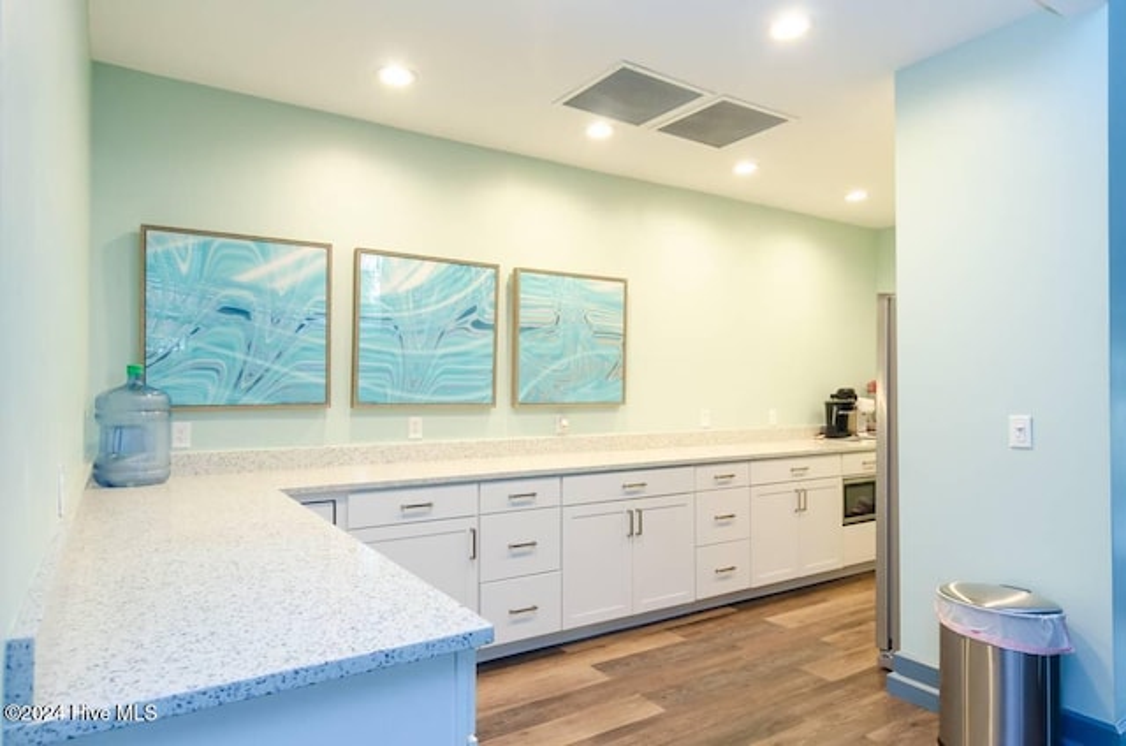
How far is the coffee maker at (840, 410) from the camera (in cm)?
500.8
